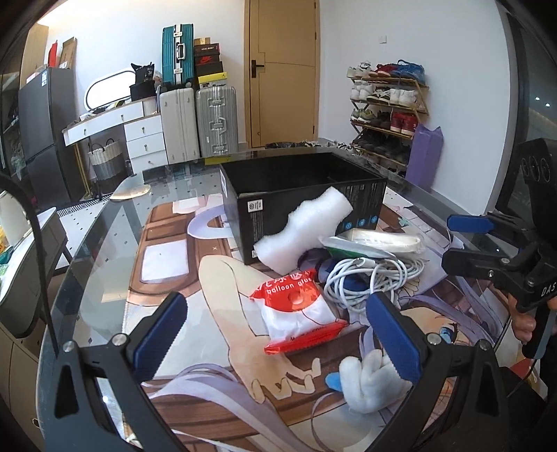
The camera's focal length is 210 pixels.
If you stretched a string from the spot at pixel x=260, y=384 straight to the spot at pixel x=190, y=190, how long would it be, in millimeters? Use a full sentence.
Measured in 3D, the distance from the spot at pixel x=260, y=384 to the spot at pixel x=190, y=190 is 354 millimeters.
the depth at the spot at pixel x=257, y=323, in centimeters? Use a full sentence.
In camera coordinates, the spot at pixel x=257, y=323 has a depth of 15.9 centimeters.
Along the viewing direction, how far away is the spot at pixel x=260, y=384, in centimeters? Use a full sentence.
The estimated depth of the spot at pixel x=260, y=384 from the camera is 11.7 centimeters.
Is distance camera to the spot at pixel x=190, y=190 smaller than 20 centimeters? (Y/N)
N
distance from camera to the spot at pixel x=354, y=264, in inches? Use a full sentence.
Seen from the camera, the spot at pixel x=354, y=264 lies at a depth of 6.2 inches.
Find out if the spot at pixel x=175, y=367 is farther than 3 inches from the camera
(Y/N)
Y
